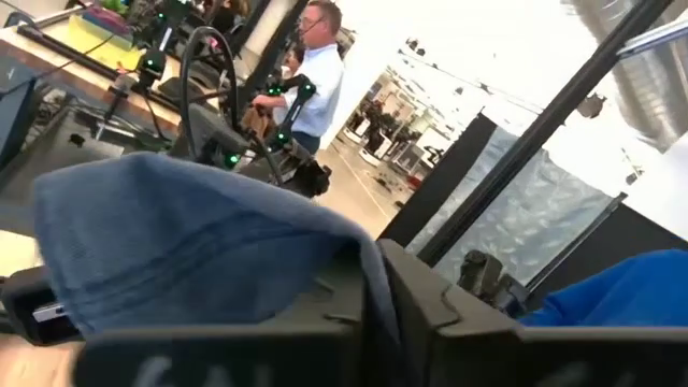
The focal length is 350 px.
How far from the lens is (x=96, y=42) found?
1400mm

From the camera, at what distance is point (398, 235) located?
2743mm

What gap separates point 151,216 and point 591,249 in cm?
243.0

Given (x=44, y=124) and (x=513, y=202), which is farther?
(x=513, y=202)

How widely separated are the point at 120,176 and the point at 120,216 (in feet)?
0.04

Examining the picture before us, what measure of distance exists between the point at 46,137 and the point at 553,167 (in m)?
2.94

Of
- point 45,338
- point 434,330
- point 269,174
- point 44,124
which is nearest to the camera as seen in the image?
point 434,330

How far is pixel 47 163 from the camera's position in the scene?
162.4 cm

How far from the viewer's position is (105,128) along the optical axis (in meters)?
2.00

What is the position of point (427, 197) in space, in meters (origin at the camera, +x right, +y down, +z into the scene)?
(0.621, 0.006, 2.678)

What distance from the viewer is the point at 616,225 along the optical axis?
6.454 ft

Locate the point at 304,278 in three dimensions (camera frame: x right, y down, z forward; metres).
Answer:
(-0.012, 0.024, 0.103)

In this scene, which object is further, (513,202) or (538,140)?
(513,202)

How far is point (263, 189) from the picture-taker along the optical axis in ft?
0.34

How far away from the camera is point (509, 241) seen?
91.52 inches

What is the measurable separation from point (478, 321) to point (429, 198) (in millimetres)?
2676

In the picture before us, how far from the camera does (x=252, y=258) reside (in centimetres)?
10.7
